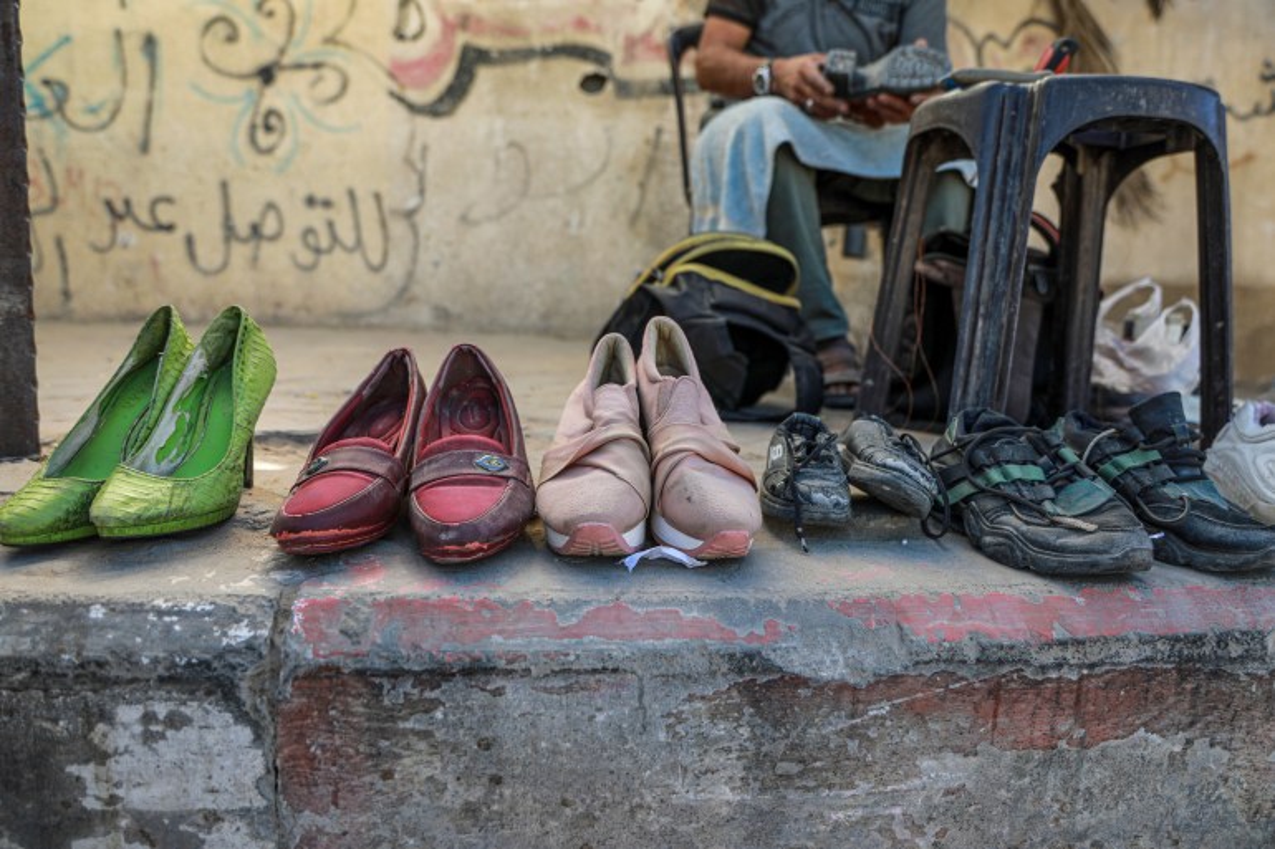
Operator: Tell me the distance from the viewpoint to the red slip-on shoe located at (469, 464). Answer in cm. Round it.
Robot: 103 centimetres or so.
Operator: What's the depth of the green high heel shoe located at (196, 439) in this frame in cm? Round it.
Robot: It's roughly 110 centimetres from the lens.
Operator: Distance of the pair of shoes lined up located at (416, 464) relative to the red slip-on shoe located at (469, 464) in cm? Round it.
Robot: Best guess: 5 centimetres.
